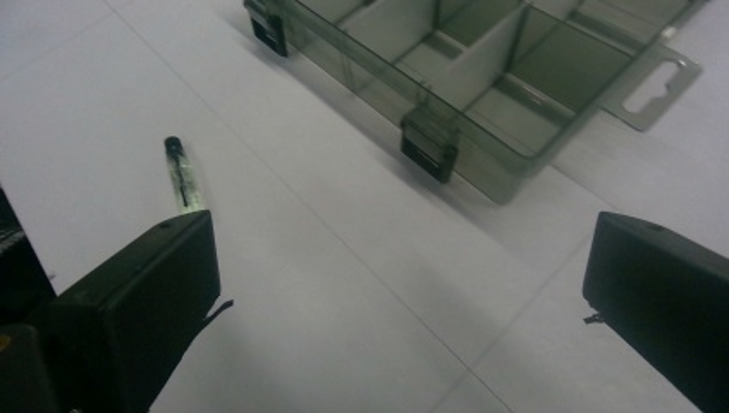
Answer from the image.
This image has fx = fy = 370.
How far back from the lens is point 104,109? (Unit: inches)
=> About 8.3in.
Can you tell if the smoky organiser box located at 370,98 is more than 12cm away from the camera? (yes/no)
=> Yes
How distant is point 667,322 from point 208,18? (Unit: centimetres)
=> Around 26.7cm, point to point.
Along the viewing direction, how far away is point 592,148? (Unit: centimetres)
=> Roughly 16.8cm from the viewpoint.
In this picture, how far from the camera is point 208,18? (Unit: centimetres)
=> Its depth is about 23.4cm.
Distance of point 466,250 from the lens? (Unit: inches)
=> The depth is 6.1in.
